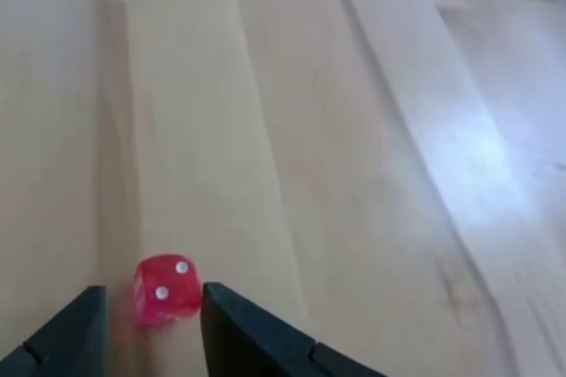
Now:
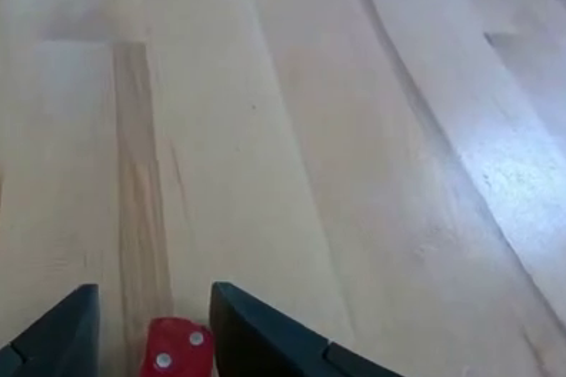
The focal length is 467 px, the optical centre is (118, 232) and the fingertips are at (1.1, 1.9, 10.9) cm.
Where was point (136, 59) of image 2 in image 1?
[115, 16]
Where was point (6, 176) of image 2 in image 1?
out of view
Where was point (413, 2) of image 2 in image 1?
out of view
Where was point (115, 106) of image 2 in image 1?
[95, 59]
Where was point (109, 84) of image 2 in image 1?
[90, 39]
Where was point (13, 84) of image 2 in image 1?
[0, 36]
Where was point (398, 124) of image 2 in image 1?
[353, 87]
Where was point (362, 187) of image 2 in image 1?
[317, 144]
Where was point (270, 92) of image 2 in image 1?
[240, 53]
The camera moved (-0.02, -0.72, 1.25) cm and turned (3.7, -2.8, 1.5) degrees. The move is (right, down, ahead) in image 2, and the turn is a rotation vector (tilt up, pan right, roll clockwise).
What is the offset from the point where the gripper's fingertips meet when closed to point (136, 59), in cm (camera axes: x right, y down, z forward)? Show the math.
In image 1: (115, 16)
Lens distortion: small
Corrected for the turn = (115, 16) rotated by (-3.7, 2.8, -1.5) degrees = (132, 51)
Disparity in y = 51 − 59 = -8 px, too small to triangulate
Estimated depth ≈ 13.9 cm
Right of the camera = (x − centre x) × depth / focal length = (136 − 118) × 13.9 / 467 = 0.5 cm
Down from the camera = (y − centre y) × depth / focal length = (59 − 232) × 13.9 / 467 = -5.1 cm
Offset = (right, down, depth) − fingertips = (0.5, -5.1, 13.9) − (1.1, 1.9, 10.9) = (-0.6, -7.0, 3.0) cm
Between the fingers? no
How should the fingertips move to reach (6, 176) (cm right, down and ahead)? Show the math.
In image 1: out of view, so can't triangulate
Estimated depth ≈ 11.4 cm
Right of the camera = (x − centre x) × depth / focal length = (6 − 118) × 11.4 / 467 = -2.7 cm
Down from the camera = (y − centre y) × depth / focal length = (176 − 232) × 11.4 / 467 = -1.4 cm
Offset = (right, down, depth) − fingertips = (-2.7, -1.4, 11.4) − (1.1, 1.9, 10.9) = (-3.8, -3.3, 0.5) cm
Between the fingers? no
